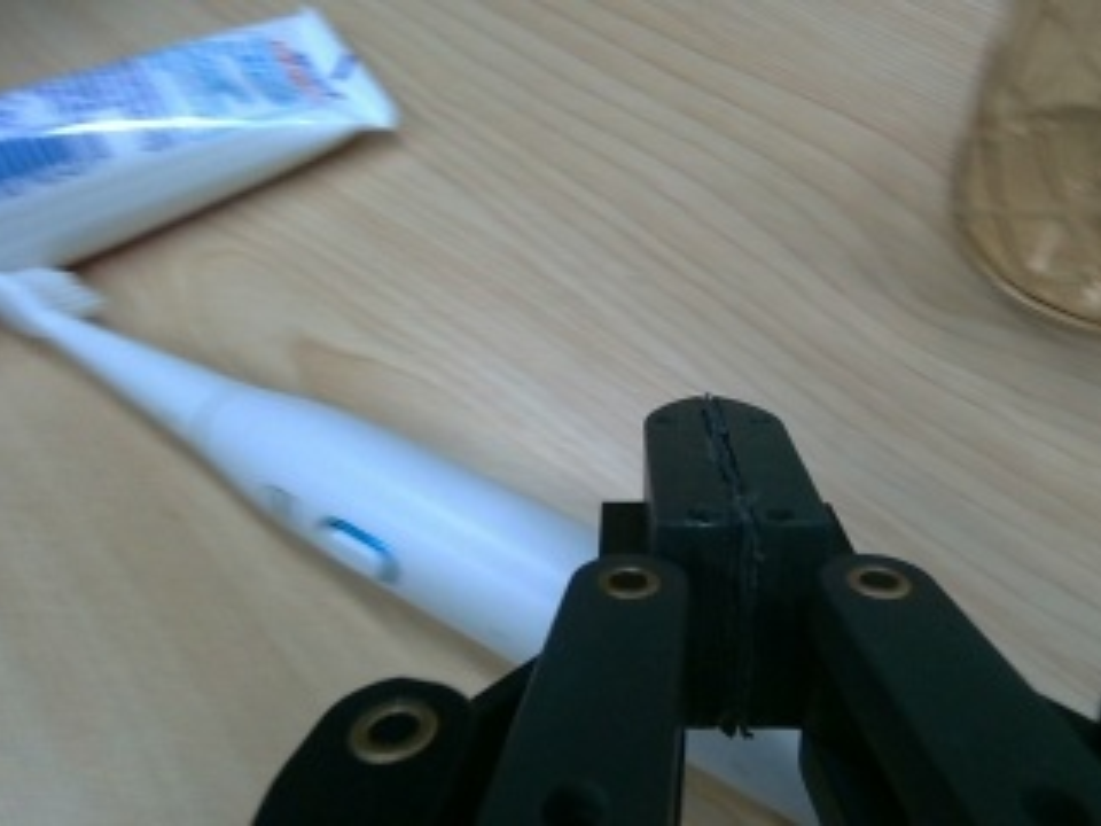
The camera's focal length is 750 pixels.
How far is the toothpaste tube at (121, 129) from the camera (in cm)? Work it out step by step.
True span ≈ 3.9 cm
Endpoints: (98, 71), (159, 224)
Span in pixels = sqrt((159 - 98)^2 + (224 - 71)^2) = 165 px
Depth = focal length * true span / span in pixels = 750 * 3.9 / 165 = 17.7 cm
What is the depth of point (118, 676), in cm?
13.5
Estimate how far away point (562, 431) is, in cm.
15.2
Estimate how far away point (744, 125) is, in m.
0.191
